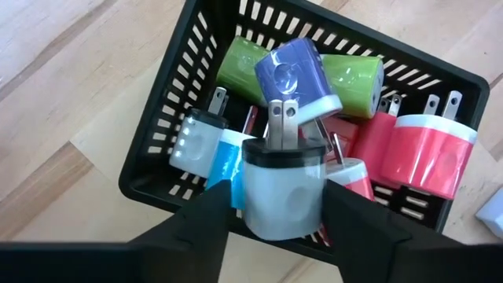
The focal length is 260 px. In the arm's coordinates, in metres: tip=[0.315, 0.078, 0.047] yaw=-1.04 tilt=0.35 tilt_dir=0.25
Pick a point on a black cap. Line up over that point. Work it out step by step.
Black cap: at (304, 156)
Where the gripper would land: (277, 188)
Error right in the picture ≈ 0.005 m
Error up in the picture ≈ 0.014 m
Picture right, in the arm's axes = (cos(yaw), sin(yaw)) = (cos(-1.04), sin(-1.04)) = (0.506, -0.862)
Picture up, in the arm's axes = (-sin(yaw), cos(yaw)) = (0.862, 0.506)
Move = error right * picture right + error up * picture up = 0.005 * (0.506, -0.862) + 0.014 * (0.862, 0.506) = (0.015, 0.003) m
New position = tip + move = (0.315, 0.078) + (0.015, 0.003) = (0.330, 0.081) m
Length of the move = sqrt(0.015^2 + 0.003^2) = 0.015 m
Lined up to begin with (within 0.02 m)? 0.015 < 0.02, so yes
